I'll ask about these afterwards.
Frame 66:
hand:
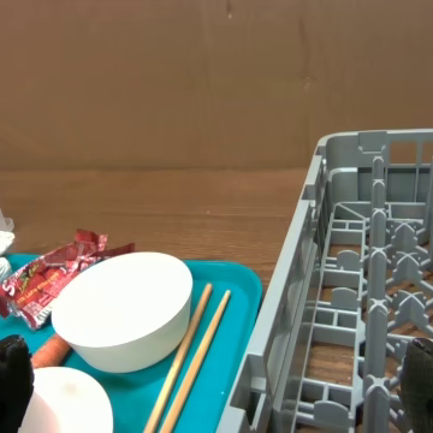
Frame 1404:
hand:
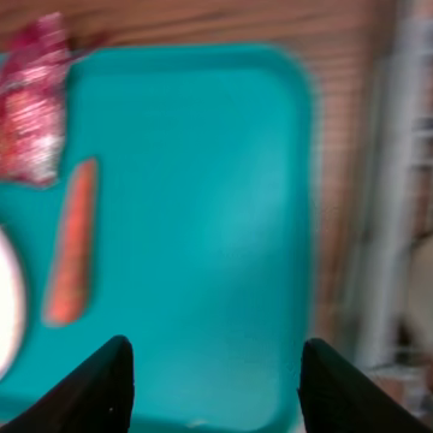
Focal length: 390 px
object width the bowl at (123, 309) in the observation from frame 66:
105 mm
